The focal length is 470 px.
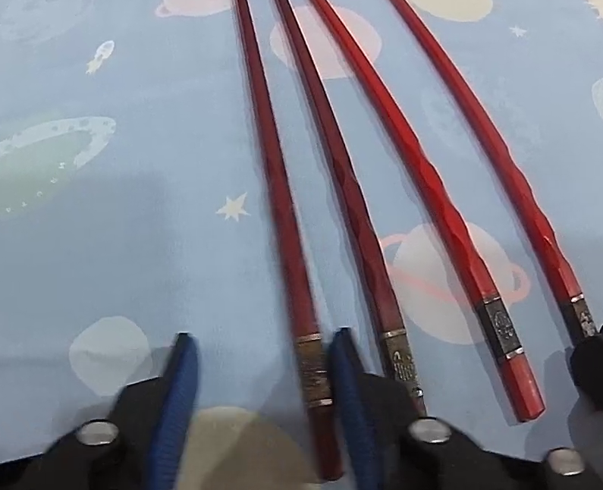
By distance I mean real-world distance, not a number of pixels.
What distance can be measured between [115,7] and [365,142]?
137 millimetres

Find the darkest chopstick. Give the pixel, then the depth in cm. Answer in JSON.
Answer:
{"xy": [276, 185], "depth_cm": 14.9}

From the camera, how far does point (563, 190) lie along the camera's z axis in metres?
0.159

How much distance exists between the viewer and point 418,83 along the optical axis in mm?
175

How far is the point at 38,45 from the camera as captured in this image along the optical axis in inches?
6.97

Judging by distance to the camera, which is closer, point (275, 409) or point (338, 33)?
point (275, 409)

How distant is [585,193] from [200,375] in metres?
0.155

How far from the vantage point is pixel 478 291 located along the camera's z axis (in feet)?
0.449

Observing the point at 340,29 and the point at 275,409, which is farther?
the point at 340,29

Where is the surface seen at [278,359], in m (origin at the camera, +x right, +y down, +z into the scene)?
(-0.006, 0.032, 0.128)

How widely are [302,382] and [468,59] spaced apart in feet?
0.500

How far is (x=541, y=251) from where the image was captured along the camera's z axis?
146 millimetres

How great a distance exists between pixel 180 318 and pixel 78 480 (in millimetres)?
70

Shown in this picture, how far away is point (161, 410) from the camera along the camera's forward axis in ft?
0.282

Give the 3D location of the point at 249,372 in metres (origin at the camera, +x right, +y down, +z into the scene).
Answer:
(-0.014, 0.035, 0.126)

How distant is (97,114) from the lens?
0.160 meters

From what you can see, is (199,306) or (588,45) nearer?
(199,306)

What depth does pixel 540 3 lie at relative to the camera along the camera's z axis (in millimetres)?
213
